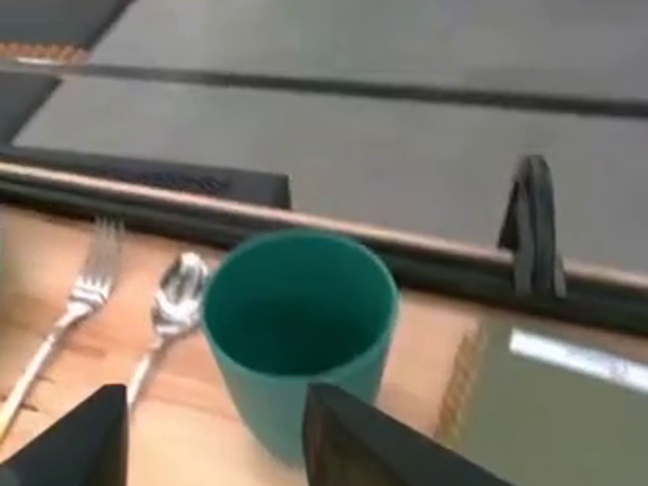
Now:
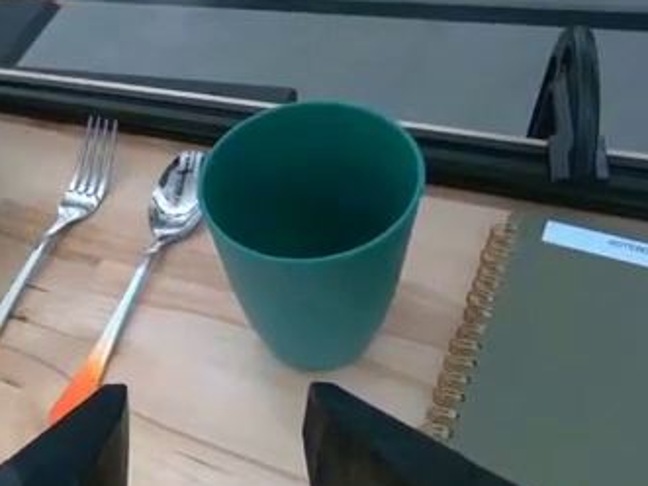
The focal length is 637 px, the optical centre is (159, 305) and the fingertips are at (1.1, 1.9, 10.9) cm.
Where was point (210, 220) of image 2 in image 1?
[208, 334]
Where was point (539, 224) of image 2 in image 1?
[506, 332]
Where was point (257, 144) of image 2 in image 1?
[251, 271]
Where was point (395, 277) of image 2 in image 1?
[375, 389]
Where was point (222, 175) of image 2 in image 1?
[219, 297]
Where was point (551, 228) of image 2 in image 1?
[517, 336]
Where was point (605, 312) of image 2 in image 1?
[566, 419]
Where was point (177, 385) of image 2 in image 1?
[176, 476]
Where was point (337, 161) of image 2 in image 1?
[322, 285]
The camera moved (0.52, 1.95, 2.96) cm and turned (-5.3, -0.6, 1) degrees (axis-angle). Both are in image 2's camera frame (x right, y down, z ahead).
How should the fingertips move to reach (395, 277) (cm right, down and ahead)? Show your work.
Same point in image 1: (375, 389)
Lens distortion: small
Corrected for the turn = (375, 389) rotated by (5.3, 0.6, -1) degrees = (382, 326)
Shift in y = 326 - 277 = 49 px
Pixels from centre = 326 - 305 = 21 px
Depth = (focal length * move down - pixels from centre * move ahead) / shift = (637 * 1.95 - 21 * 2.96) / 49 = (1242.15 - 62.16) / 49 = 1179.99 / 49 = 24.1 cm
Right of the camera = (x - centre x) * depth / focal length = (395 - 159) * 24.1 / 637 = 8.9 cm
Down from the camera = (y - centre y) * depth / focal length = (277 - 305) * 24.1 / 637 = -1.1 cm
From the fingertips = (right, down, depth) - fingertips = (8.9, -1.1, 24.1) - (1.1, 1.9, 10.9) = (7.8, -3.0, 13.2) cm
Is that point where the fingertips would close? no
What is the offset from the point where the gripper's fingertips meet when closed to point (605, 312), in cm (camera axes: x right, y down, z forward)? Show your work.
Same point in image 1: (566, 419)
Lens distortion: small
Corrected for the turn = (566, 419) rotated by (5.3, 0.6, -1) degrees = (572, 352)
Shift in y = 352 - 312 = 40 px
Pixels from centre = 352 - 305 = 47 px
Depth = (focal length * move down - pixels from centre * move ahead) / shift = (637 * 1.95 - 47 * 2.96) / 40 = (1242.15 - 139.12) / 40 = 1103.03 / 40 = 27.6 cm
Right of the camera: about 19.6 cm
Down from the camera: about 0.3 cm
From the fingertips = (right, down, depth) - fingertips = (19.6, 0.3, 27.6) - (1.1, 1.9, 10.9) = (18.5, -1.6, 16.7) cm
Is that point where the fingertips would close? no
